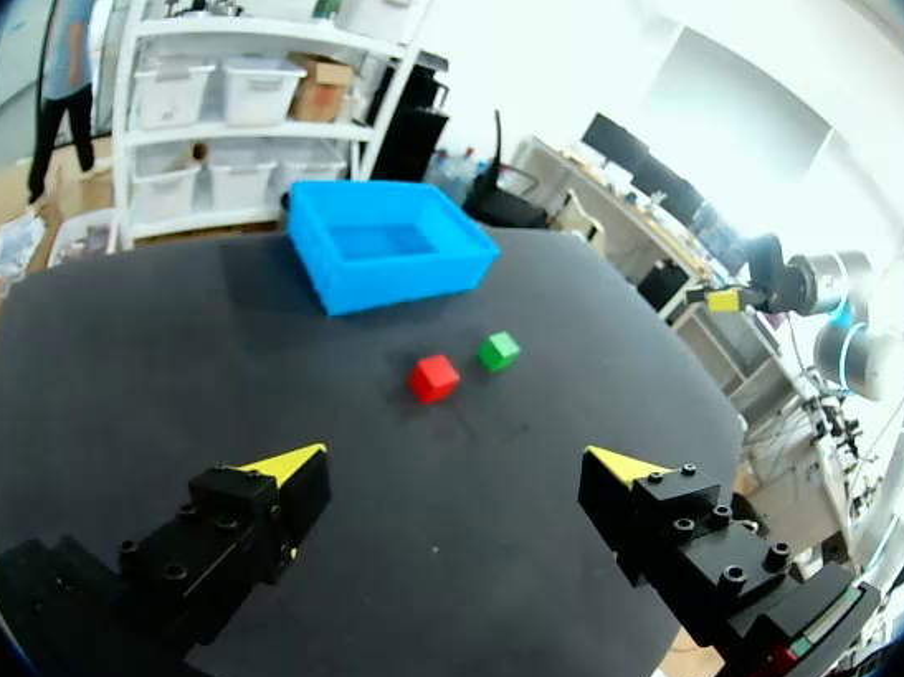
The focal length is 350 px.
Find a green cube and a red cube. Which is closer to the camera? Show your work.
Green cube: pixel (499, 349), depth ≈ 37.8 cm
Red cube: pixel (433, 380), depth ≈ 30.8 cm
Compare the depths: 30.8 < 37.8
Closer to the camera: red cube
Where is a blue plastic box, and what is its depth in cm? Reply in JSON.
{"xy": [379, 241], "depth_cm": 46.8}
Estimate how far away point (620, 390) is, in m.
0.478
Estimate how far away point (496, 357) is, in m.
0.381
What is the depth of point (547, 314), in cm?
53.4
